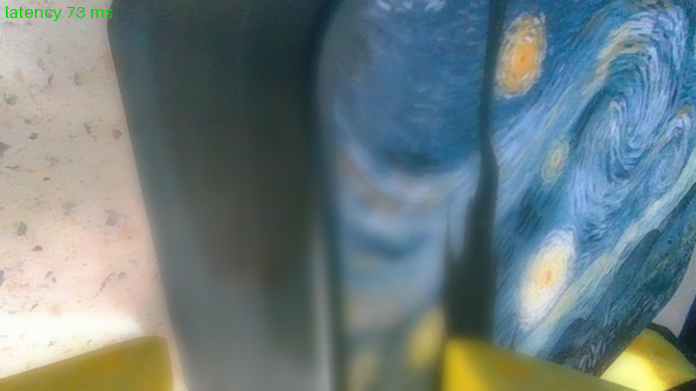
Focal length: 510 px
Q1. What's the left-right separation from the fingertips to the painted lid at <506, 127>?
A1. 0.031 m right

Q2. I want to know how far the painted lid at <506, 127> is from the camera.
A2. 0.078 m

